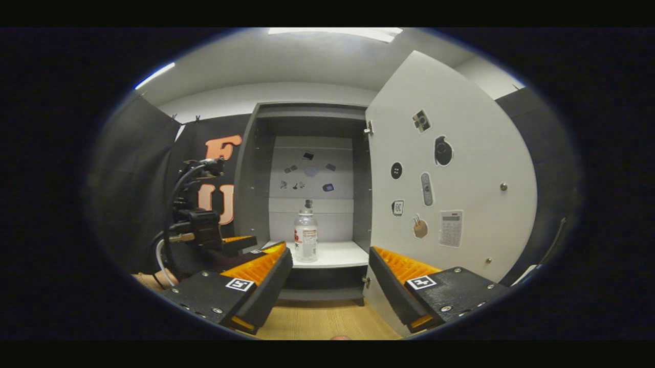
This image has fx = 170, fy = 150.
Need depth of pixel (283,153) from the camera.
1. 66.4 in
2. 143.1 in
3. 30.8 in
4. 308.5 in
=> 3. 30.8 in
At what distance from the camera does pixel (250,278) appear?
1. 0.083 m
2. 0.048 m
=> 1. 0.083 m
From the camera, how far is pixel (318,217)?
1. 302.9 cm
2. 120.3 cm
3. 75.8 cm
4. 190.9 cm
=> 3. 75.8 cm
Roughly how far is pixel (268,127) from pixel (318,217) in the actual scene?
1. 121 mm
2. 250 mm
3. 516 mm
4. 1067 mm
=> 3. 516 mm
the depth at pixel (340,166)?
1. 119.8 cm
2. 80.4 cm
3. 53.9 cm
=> 2. 80.4 cm
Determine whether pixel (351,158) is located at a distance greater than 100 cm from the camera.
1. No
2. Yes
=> 1. No
